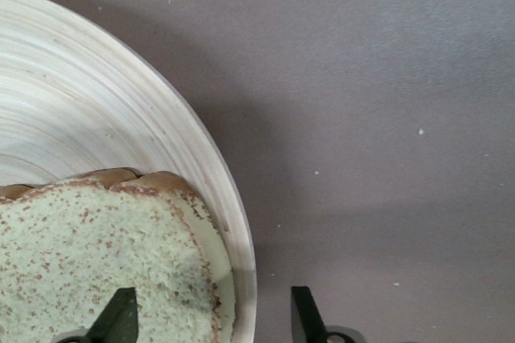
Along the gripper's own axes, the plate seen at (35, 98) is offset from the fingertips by 9.3 cm left, 8.9 cm up and 4.3 cm forward.
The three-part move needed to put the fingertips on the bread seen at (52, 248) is 7.7 cm left, 1.8 cm up and 1.8 cm forward.
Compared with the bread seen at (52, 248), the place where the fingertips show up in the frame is lower.
